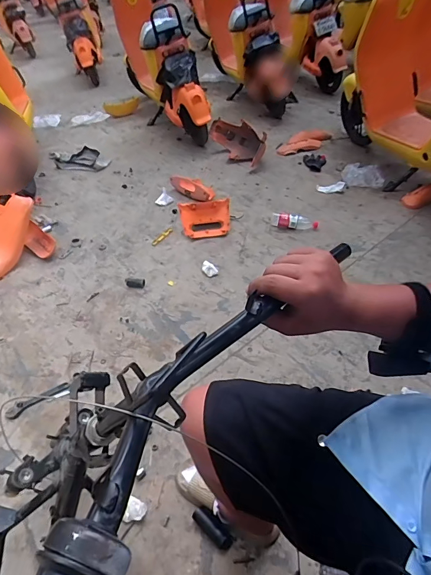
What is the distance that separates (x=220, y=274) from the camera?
5.131 ft

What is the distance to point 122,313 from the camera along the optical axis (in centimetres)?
144.9

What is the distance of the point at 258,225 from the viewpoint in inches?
72.15

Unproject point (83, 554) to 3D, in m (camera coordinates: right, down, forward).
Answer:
(-0.076, 0.154, 0.216)

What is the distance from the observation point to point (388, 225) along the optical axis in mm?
1772

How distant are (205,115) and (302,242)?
1138mm

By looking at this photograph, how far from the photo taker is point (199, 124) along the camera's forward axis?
2.390 meters

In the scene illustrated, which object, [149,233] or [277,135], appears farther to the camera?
[277,135]

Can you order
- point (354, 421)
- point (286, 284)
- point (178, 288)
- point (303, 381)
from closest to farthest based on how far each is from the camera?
point (286, 284), point (354, 421), point (303, 381), point (178, 288)

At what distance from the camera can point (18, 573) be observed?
0.850 m

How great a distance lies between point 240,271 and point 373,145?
1444 mm

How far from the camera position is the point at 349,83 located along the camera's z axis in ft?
7.517

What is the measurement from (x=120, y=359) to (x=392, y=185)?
66.24 inches

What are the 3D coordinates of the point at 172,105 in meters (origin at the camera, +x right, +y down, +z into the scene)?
(-0.280, -1.193, 2.458)

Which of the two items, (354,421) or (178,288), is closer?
(354,421)

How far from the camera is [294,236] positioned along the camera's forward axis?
1.765 m

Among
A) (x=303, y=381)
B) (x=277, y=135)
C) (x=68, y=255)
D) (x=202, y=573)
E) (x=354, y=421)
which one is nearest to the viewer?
(x=354, y=421)

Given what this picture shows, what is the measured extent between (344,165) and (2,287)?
193.3 centimetres

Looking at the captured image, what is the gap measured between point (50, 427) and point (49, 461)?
1.554 feet

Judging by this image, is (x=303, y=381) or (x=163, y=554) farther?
(x=303, y=381)

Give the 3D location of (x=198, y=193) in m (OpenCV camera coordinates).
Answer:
(-0.091, -0.508, 2.023)

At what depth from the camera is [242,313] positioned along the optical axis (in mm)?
395

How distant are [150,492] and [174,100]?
2251mm
